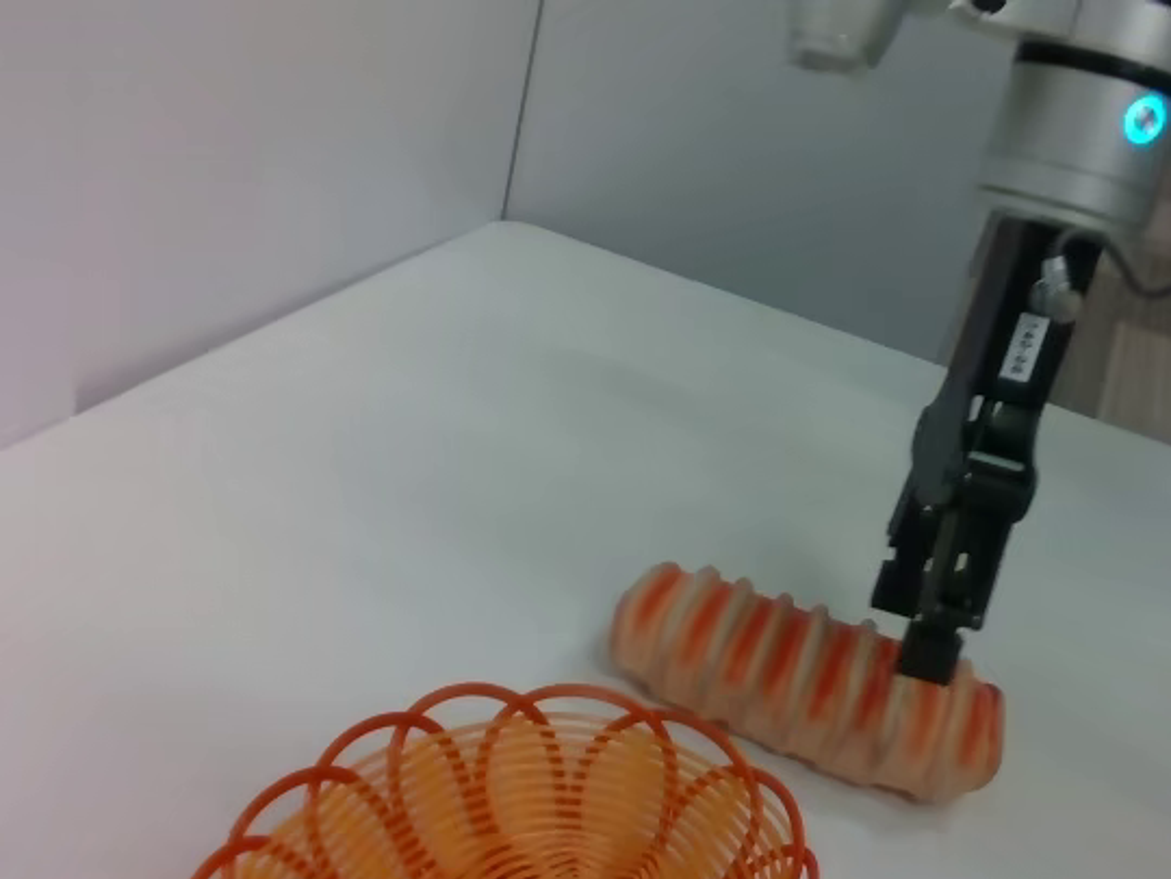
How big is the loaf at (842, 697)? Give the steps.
Actual span ≈ 14.0 cm
Opposite edges: (613, 614), (1001, 755)
Apparent span = √((1001 − 613)² + (755 − 614)²) = 413 px
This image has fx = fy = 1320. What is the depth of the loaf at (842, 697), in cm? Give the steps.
Distance from the camera = focal length × actual span / apparent span = 1320 × 14.0 / 413 = 44.7 cm
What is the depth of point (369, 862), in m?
0.344
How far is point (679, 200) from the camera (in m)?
0.884
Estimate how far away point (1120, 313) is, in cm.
336.4
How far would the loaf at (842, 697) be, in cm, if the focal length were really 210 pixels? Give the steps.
Distance from the camera = focal length × actual span / apparent span = 210 × 14.0 / 413 = 7.1 cm
